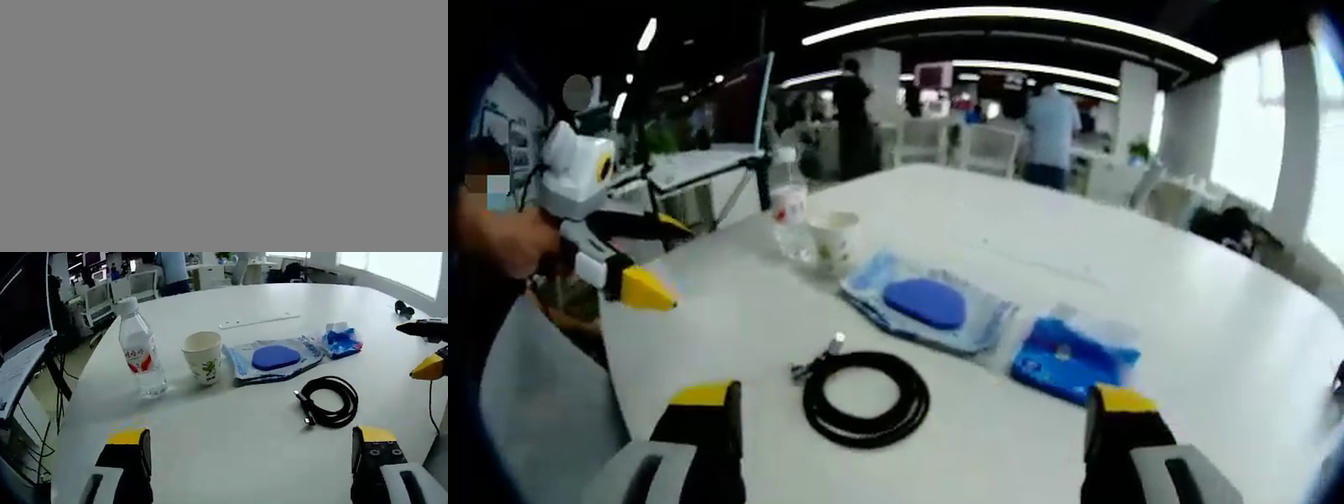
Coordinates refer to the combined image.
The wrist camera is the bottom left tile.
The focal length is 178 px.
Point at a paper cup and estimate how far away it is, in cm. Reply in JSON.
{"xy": [202, 357], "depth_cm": 28.0}
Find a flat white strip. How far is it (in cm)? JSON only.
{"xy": [254, 322], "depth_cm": 56.6}
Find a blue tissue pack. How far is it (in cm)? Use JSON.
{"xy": [341, 339], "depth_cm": 43.2}
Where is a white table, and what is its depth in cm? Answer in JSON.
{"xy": [237, 451], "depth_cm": 21.1}
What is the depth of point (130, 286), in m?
1.911
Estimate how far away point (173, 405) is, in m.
0.278
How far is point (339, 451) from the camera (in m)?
0.197
